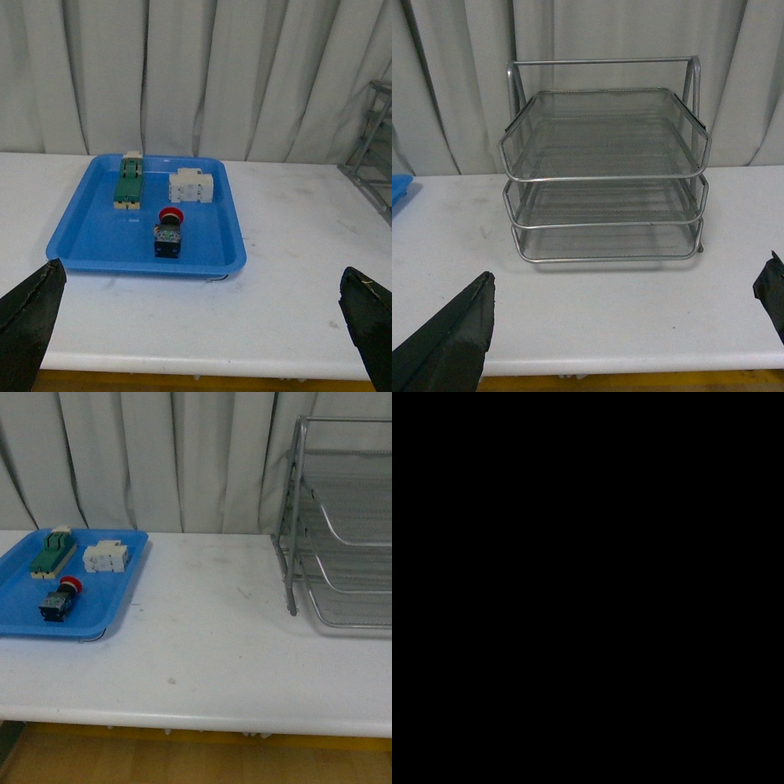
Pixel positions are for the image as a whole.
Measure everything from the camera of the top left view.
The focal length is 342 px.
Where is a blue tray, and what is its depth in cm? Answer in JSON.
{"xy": [106, 238], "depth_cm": 51.7}
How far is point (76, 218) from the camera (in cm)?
52.0
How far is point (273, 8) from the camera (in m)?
0.58
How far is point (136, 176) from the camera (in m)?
0.61
